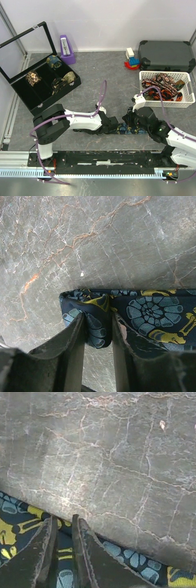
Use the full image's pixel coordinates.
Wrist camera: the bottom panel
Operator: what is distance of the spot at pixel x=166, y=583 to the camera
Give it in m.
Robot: Along the camera's viewing axis, the spot at pixel x=166, y=583 is 0.199 m out.
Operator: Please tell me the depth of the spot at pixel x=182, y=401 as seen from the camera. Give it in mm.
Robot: The spot at pixel x=182, y=401 sits 214 mm from the camera.
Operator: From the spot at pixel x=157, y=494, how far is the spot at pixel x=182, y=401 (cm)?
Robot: The direct distance between the spot at pixel x=157, y=494 and the spot at pixel x=182, y=401 works out to 5.8 cm.
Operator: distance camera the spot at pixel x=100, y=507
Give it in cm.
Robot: Along the camera's viewing axis, the spot at pixel x=100, y=507 is 22.1 cm out.
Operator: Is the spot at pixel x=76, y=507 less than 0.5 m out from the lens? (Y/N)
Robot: Y
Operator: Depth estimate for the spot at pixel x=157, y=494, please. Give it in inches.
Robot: The z-distance from the camera to the spot at pixel x=157, y=494 is 8.4 in.
